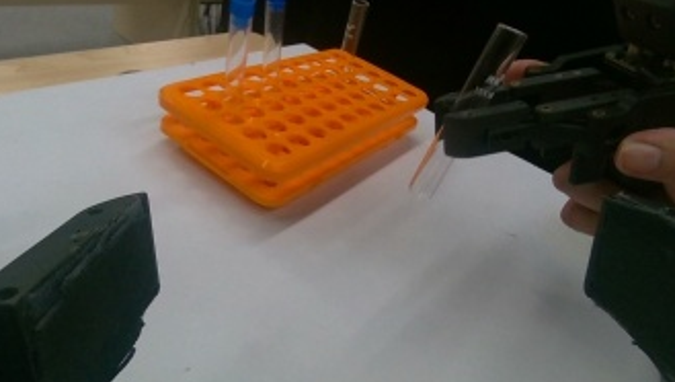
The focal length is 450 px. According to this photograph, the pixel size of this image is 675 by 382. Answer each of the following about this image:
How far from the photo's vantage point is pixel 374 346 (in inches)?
10.00

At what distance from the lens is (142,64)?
495 millimetres

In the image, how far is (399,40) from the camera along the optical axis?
3.910ft

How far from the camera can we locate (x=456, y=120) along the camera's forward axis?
0.216 m

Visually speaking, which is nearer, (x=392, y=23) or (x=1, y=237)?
(x=1, y=237)

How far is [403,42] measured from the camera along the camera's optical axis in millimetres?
1184

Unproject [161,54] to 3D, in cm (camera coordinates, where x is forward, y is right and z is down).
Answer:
(53.1, -21.2, -16.4)

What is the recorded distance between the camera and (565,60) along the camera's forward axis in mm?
259

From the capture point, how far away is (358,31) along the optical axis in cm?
42.6

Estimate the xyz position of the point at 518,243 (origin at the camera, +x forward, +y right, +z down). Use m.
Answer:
(0.376, 0.151, 0.044)

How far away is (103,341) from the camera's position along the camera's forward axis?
2.71 inches

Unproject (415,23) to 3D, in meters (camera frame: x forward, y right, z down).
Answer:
(1.147, 0.197, -0.425)

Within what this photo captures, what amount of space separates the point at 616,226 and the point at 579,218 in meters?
0.211

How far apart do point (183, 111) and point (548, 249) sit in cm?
31.3

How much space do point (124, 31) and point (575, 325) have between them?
2261 mm

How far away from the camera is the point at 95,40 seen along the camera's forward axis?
1980mm

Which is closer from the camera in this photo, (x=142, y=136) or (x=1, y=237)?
(x=1, y=237)

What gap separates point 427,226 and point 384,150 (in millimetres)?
111

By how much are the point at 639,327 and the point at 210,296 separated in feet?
0.702

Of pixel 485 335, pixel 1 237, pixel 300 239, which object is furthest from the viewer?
pixel 300 239

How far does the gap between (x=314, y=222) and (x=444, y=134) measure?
13.5 centimetres

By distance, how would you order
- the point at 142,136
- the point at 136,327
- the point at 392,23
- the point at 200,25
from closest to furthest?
the point at 136,327, the point at 142,136, the point at 392,23, the point at 200,25

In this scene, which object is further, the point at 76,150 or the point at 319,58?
the point at 319,58
